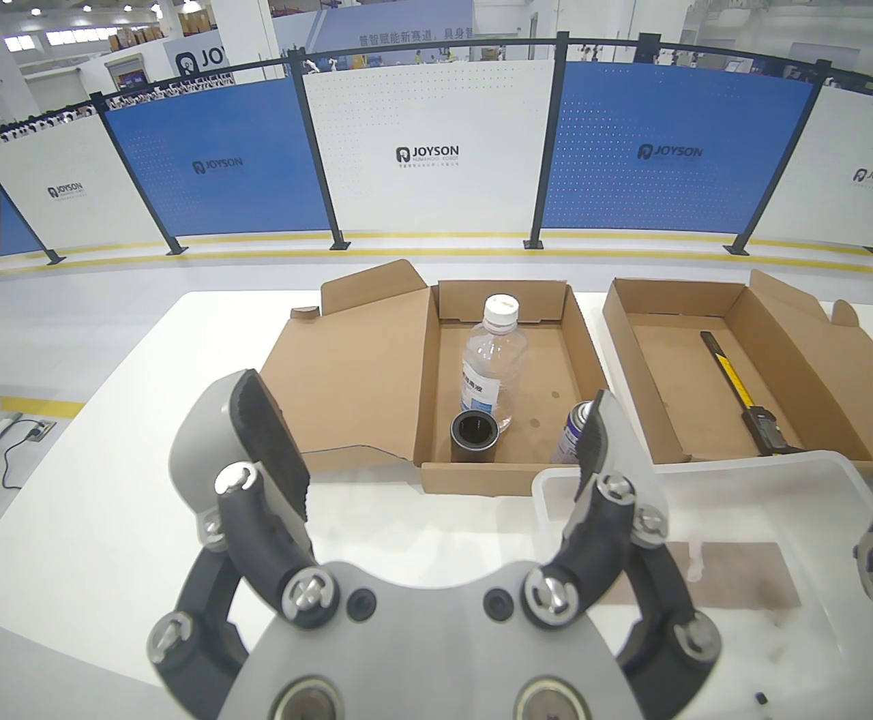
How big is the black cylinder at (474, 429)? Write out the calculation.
Physical size: about 5.3 cm
Endpoints: (474, 410), (474, 461)
Apparent size = 461 - 410 = 51 px
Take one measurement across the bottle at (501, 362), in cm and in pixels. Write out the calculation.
Physical size: about 5.8 cm
Endpoints: (464, 354), (522, 367)
Apparent size = sqrt((522 - 464)^2 + (367 - 354)^2) = 59 px
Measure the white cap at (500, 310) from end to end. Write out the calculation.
Physical size: about 3.5 cm
Endpoints: (500, 294), (500, 333)
Apparent size = 333 - 294 = 39 px
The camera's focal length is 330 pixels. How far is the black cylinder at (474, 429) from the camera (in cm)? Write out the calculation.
Depth = focal length * physical size / apparent size = 330 * 5.3 / 51 = 34.3 cm
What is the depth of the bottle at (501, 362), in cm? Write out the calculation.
Depth = focal length * physical size / apparent size = 330 * 5.8 / 59 = 32.4 cm
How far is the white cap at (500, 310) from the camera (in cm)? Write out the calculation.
Depth = focal length * physical size / apparent size = 330 * 3.5 / 39 = 29.6 cm
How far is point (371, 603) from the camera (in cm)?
6.2
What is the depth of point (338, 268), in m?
2.29
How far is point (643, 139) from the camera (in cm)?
182.9
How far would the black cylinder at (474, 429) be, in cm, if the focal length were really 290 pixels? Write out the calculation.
Depth = focal length * physical size / apparent size = 290 * 5.3 / 51 = 30.1 cm
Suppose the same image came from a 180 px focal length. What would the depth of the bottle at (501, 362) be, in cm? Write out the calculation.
Depth = focal length * physical size / apparent size = 180 * 5.8 / 59 = 17.7 cm
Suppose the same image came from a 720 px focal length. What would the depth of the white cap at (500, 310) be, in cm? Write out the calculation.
Depth = focal length * physical size / apparent size = 720 * 3.5 / 39 = 64.6 cm
